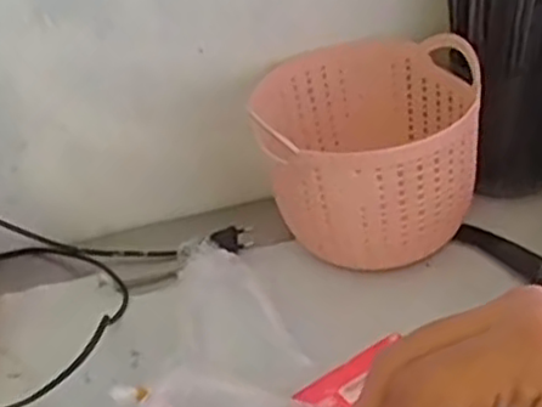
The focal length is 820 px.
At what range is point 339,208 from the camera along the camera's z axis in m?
0.61

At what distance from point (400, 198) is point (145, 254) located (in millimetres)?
242

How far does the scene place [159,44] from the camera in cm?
68.0

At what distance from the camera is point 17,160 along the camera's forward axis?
2.344ft

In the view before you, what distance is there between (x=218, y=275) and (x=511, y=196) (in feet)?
0.88

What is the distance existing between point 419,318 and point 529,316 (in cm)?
38.2

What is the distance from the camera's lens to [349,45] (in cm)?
70.4

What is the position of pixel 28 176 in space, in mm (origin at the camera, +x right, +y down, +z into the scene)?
(-197, -21, 720)

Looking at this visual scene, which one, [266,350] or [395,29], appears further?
[395,29]

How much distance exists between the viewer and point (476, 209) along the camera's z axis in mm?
697

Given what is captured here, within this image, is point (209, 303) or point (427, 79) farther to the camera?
point (427, 79)

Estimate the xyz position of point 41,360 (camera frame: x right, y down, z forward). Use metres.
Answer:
(-0.167, 0.117, 0.634)

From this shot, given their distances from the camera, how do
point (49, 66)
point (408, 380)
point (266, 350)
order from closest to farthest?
1. point (408, 380)
2. point (266, 350)
3. point (49, 66)

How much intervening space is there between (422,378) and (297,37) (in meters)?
0.51

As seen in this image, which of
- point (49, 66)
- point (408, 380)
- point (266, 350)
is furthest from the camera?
point (49, 66)

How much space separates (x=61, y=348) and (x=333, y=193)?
0.24 metres

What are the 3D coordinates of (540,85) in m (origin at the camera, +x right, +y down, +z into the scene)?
(0.228, -0.101, 0.671)

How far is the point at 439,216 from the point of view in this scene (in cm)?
62.0

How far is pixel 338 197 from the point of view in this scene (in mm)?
601

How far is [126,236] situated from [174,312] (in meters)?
0.14

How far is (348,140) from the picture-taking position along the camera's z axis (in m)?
0.76

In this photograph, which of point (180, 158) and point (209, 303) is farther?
point (180, 158)

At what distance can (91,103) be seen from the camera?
69.7 cm
